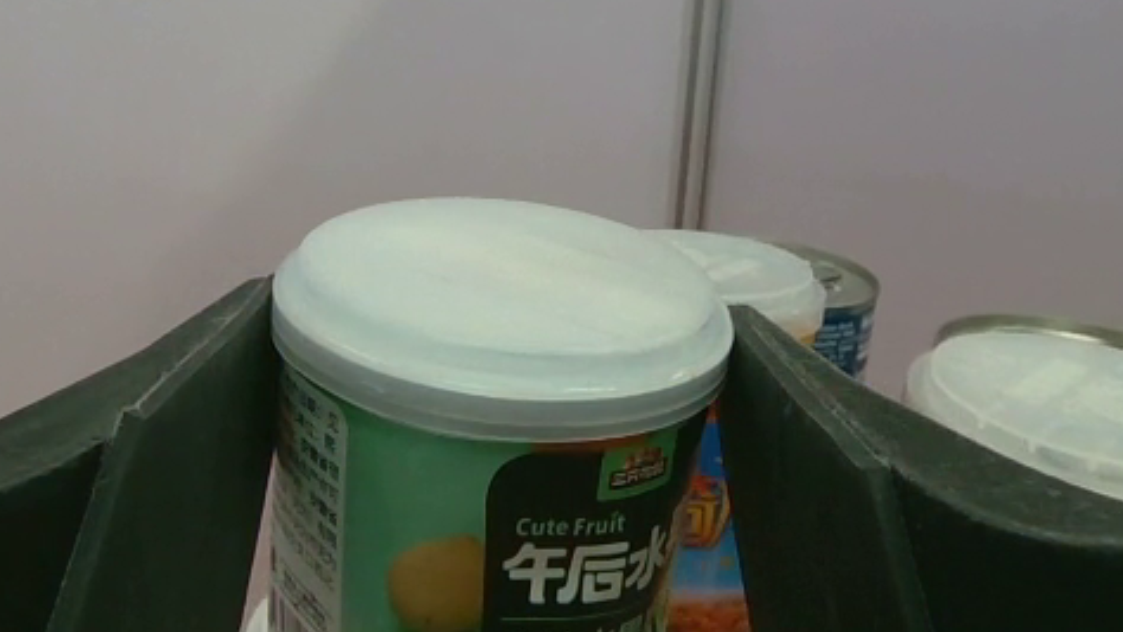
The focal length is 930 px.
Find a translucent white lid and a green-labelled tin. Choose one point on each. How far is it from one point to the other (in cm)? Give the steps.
Translucent white lid: pixel (489, 320), depth ≈ 11.9 cm
Green-labelled tin: pixel (501, 379), depth ≈ 10.9 cm
Offset across the image ≈ 0.6 cm
Depth offset = 11.9 - 10.9 = 1.0 cm
Straight-line distance = √(offset across the image² + depth offset²) = √(0.6² + 1.0²) = 1.2 cm
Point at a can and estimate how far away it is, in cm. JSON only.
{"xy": [854, 287], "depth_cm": 34.7}
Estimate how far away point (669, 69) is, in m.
0.845
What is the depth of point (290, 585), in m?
0.132
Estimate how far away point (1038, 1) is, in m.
0.675
